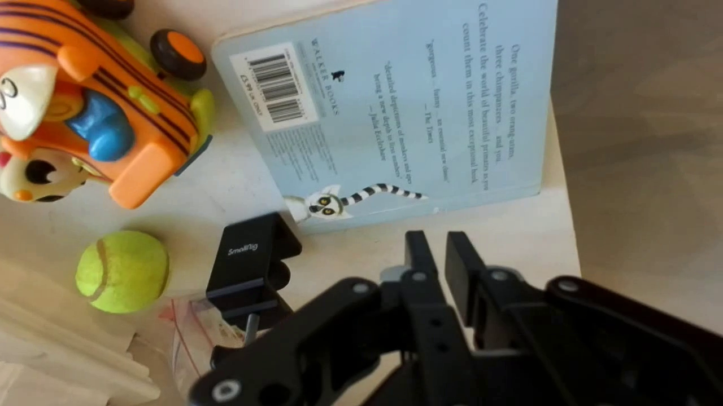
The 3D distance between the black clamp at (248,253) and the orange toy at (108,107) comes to 14cm.
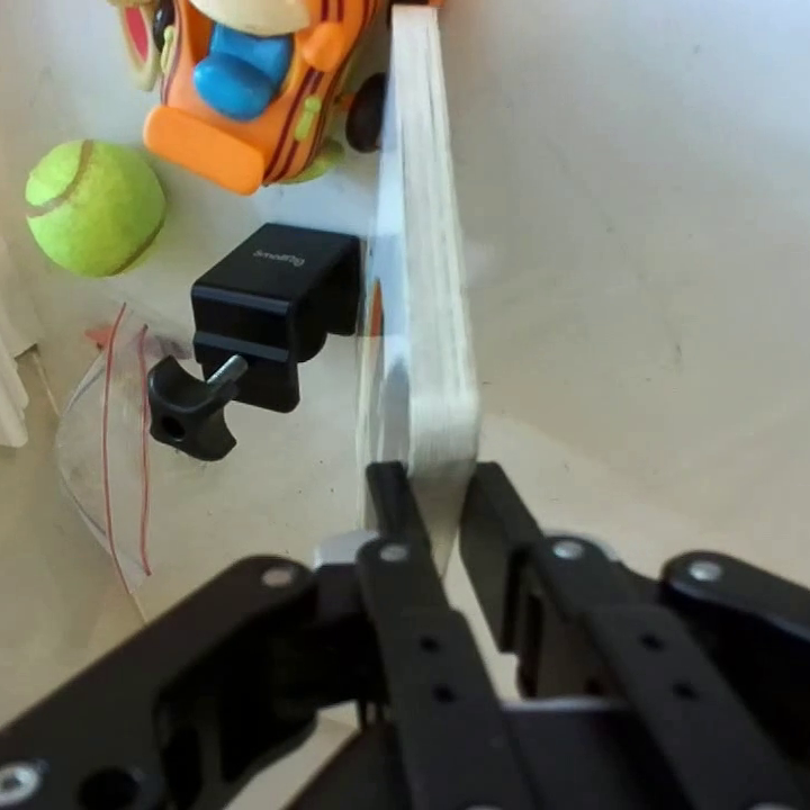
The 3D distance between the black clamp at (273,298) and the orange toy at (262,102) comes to 8cm.
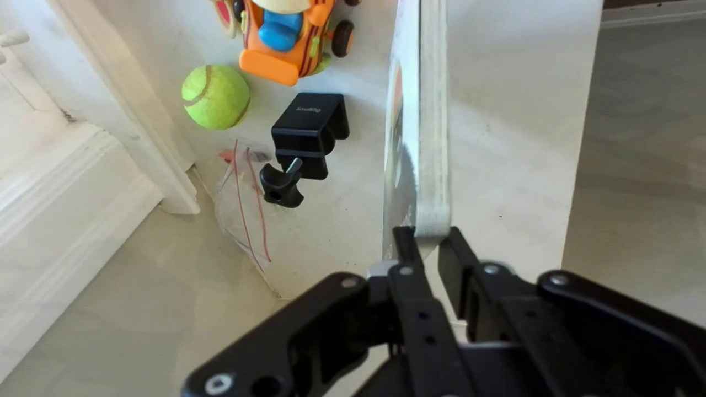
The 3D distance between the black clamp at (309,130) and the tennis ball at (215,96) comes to 10cm.
